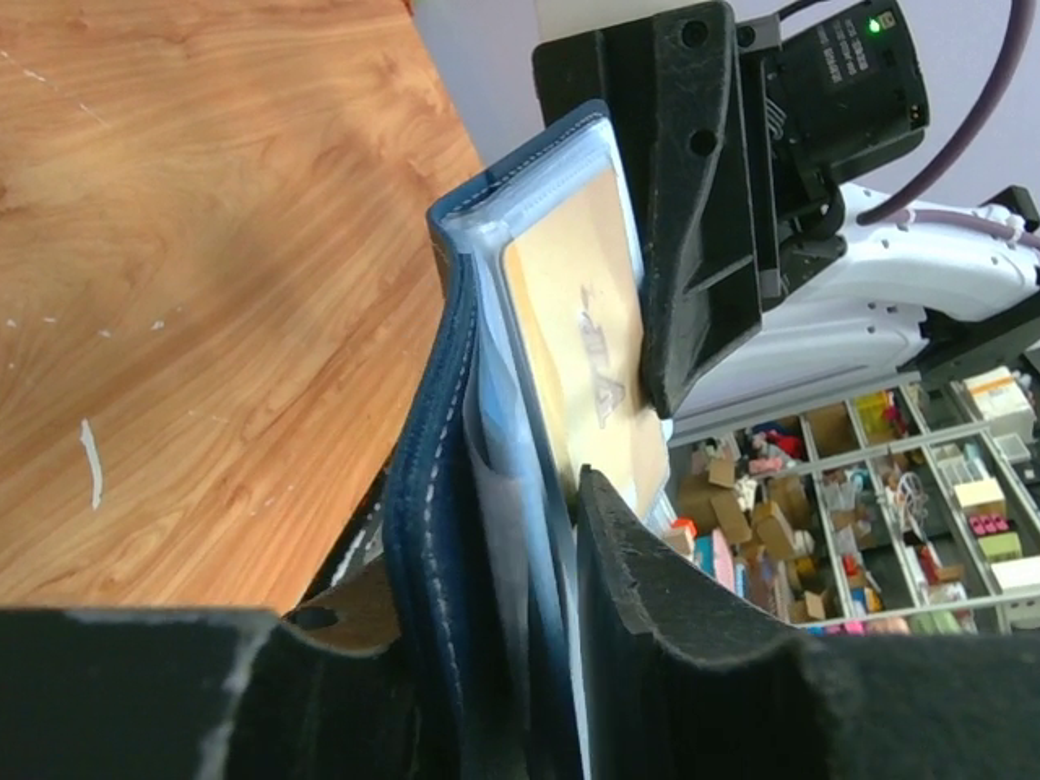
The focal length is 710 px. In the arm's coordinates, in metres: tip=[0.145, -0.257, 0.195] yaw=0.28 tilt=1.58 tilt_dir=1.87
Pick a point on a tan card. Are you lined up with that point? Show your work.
Tan card: at (569, 267)
Spot straight below the gripper: (17, 641)
Gap right in the picture ≈ -0.026 m, ignoring height (the point only appears right of the landing spot because of the viewpoint)
Gap up in the picture ≈ 0.028 m
Picture right, in the arm's axes = (cos(yaw), sin(yaw)) = (cos(0.28), sin(0.28)) = (0.961, 0.276)
Picture up, in the arm's axes = (-sin(yaw), cos(yaw)) = (-0.276, 0.961)
Move = gap right * picture right + gap up * picture up = -0.026 * (0.961, 0.276) + 0.028 * (-0.276, 0.961) = (-0.033, 0.020) m
Goal = tip + move = (0.145, -0.257) + (-0.033, 0.020) = (0.112, -0.237) m
Distance to move = sqrt((-0.033)^2 + 0.020^2) = 0.039 m
Lined up (within 0.02 m)? 0.039 >= 0.02, so no
